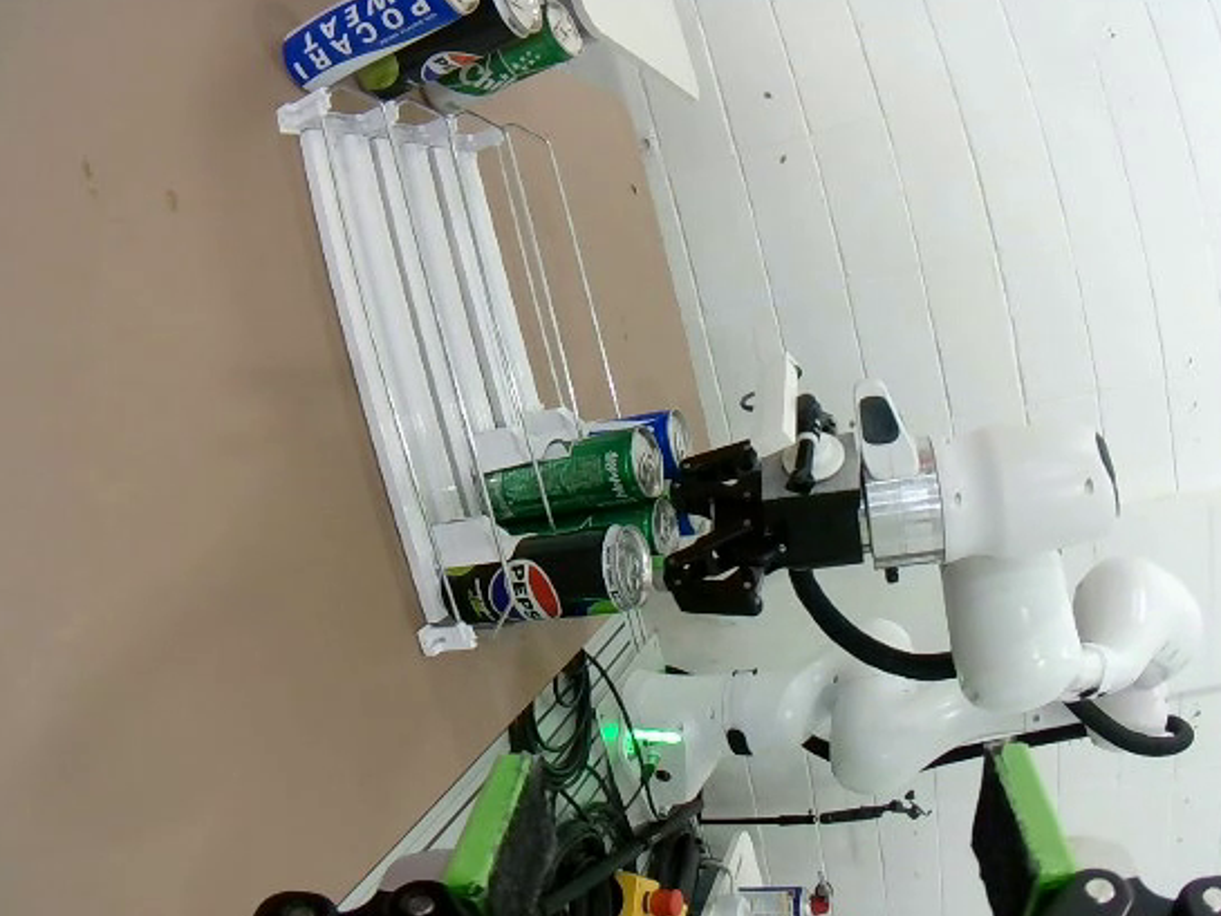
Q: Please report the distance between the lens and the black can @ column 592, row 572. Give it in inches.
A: 19.1
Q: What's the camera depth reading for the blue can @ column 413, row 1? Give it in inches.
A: 16.1
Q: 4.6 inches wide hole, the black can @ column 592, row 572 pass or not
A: Yes.
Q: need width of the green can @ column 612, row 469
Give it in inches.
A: 1.6
